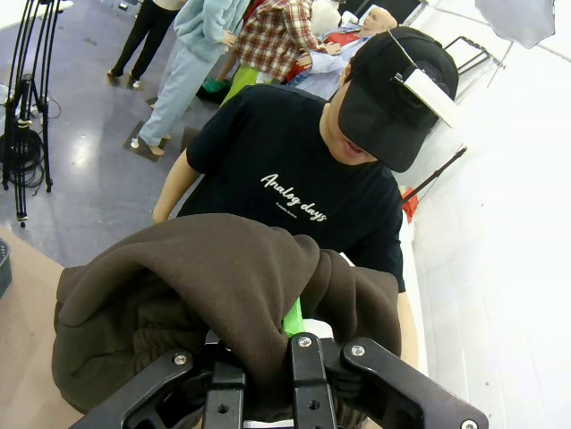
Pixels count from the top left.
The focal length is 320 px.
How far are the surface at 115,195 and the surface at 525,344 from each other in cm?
The vector from the surface at 115,195 to the surface at 525,344 has a length of 247 centimetres.

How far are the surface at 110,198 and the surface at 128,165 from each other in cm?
The vector from the surface at 110,198 to the surface at 128,165 has a length of 34 centimetres.

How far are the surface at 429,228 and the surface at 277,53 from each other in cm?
The vector from the surface at 429,228 to the surface at 277,53 has a length of 165 centimetres.

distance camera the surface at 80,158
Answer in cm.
The estimated depth of the surface at 80,158 from the camera is 186 centimetres.

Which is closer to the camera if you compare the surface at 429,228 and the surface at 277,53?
Of the two, the surface at 429,228 and the surface at 277,53, the one nearest the camera is the surface at 277,53.

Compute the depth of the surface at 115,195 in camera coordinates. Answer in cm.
From the look of it, the surface at 115,195 is 188 centimetres from the camera.

